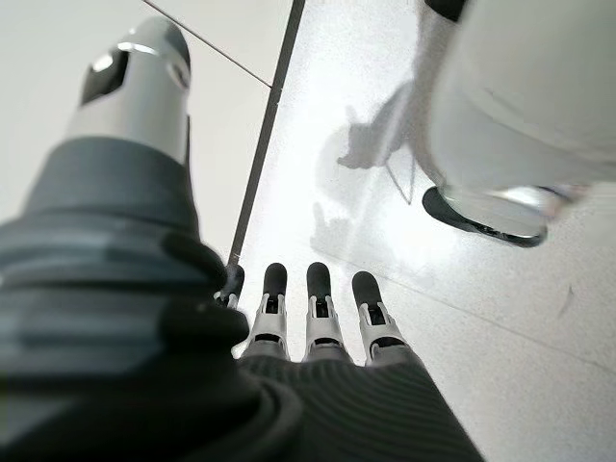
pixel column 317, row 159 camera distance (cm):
67.0
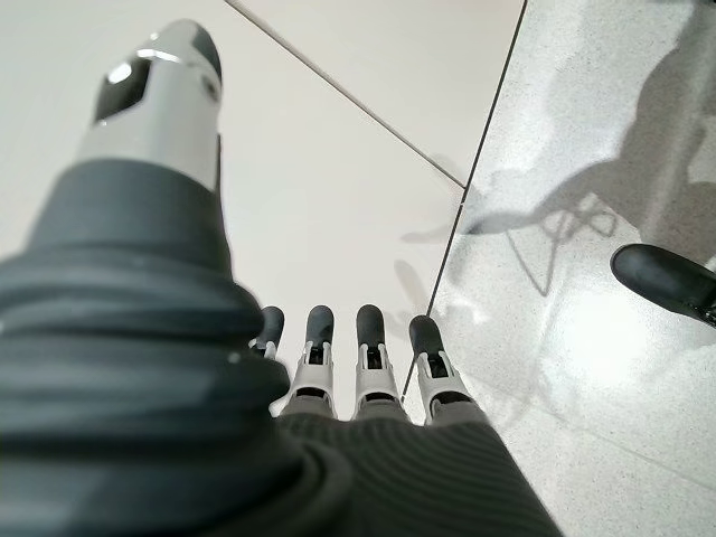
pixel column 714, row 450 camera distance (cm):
46.9
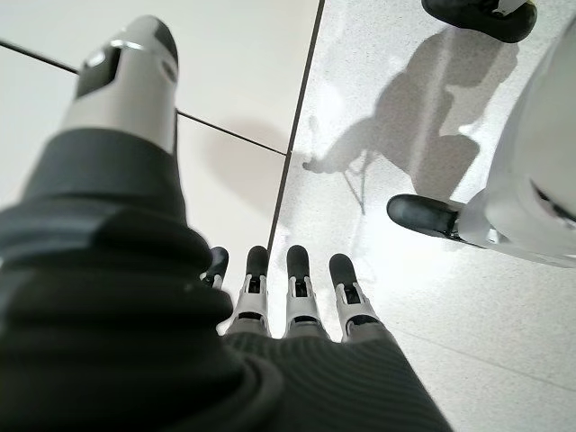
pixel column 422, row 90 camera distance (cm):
56.5
